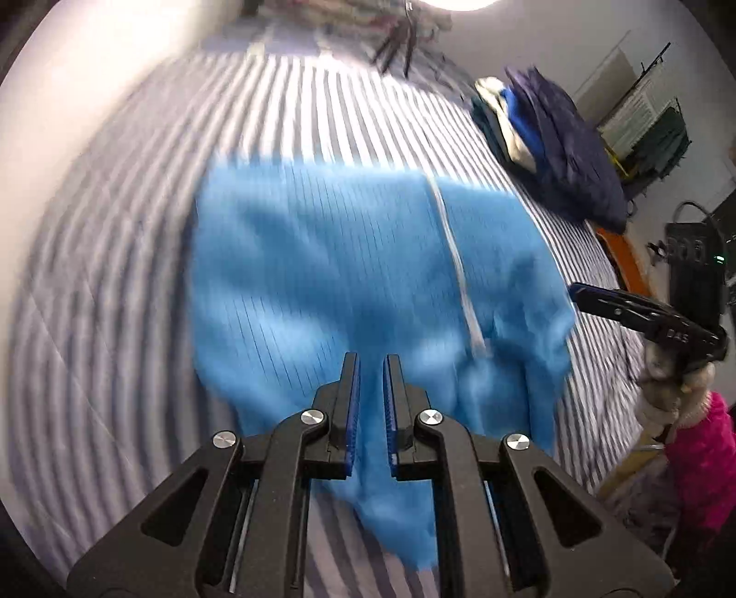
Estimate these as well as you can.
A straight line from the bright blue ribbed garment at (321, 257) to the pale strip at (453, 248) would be 4 inches long.
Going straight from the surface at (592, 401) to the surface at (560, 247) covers 11 inches.
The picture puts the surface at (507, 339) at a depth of 9 inches.
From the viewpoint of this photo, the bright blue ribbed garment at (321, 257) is 8 inches away.
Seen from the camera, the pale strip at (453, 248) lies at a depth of 9 inches.
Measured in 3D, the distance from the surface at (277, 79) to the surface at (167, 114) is 8 inches.
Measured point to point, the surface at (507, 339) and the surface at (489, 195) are 6 inches apart.
